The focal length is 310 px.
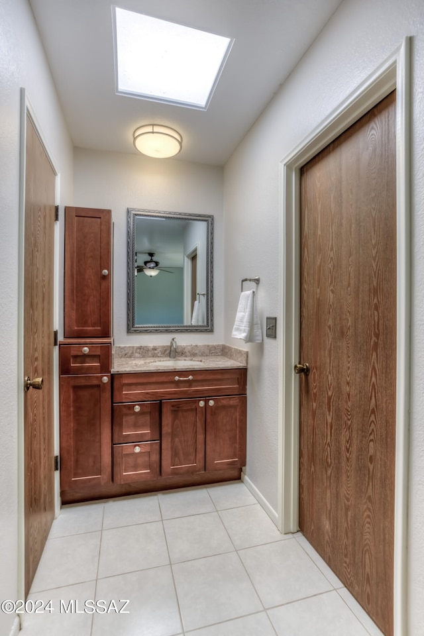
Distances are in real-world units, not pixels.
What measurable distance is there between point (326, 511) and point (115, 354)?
5.77ft

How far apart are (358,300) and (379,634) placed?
1.27m

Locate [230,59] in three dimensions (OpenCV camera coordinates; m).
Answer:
(0.10, -1.32, 1.61)

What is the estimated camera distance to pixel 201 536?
1.71 meters

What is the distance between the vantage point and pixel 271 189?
1.89 meters

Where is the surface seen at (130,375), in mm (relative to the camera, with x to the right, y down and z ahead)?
(-535, 378, 2074)

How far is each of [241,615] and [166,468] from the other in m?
0.97

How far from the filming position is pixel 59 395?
76.6 inches

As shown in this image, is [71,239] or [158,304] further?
[158,304]

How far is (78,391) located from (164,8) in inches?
79.3

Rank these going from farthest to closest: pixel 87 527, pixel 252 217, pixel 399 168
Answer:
pixel 252 217
pixel 87 527
pixel 399 168

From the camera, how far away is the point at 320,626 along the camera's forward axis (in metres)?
1.22

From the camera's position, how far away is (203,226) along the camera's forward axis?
8.92 feet

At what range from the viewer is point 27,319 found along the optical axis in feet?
4.36

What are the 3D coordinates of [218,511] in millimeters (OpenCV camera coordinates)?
(43, 1193, 1937)

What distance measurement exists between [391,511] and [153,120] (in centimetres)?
248

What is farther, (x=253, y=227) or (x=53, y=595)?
(x=253, y=227)

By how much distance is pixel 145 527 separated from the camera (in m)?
1.78

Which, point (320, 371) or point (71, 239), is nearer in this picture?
point (320, 371)

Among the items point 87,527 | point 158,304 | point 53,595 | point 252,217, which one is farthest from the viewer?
point 158,304

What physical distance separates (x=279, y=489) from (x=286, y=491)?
0.04m

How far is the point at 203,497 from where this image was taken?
82.3 inches

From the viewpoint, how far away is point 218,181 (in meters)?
2.76
